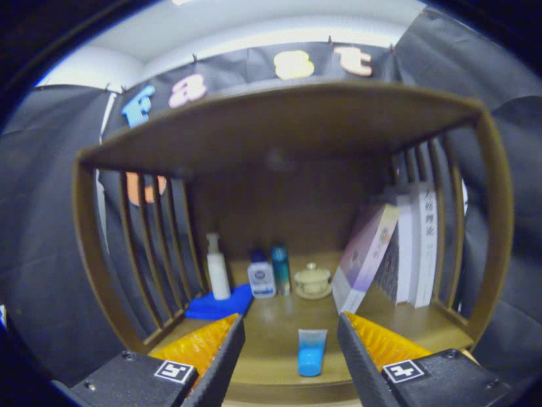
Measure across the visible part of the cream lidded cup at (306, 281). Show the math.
True span ≈ 8.2 cm
Opposite edges: (293, 281), (329, 281)
Span in pixels = 329 - 293 = 36 px
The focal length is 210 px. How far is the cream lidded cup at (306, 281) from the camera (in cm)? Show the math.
Depth = focal length × true span / span in pixels = 210 × 8.2 / 36 = 47.8 cm
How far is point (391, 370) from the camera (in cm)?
6.2
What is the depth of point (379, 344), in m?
0.094
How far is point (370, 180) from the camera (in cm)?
49.2
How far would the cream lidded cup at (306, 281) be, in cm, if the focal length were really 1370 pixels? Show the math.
Depth = focal length × true span / span in pixels = 1370 × 8.2 / 36 = 312.1 cm
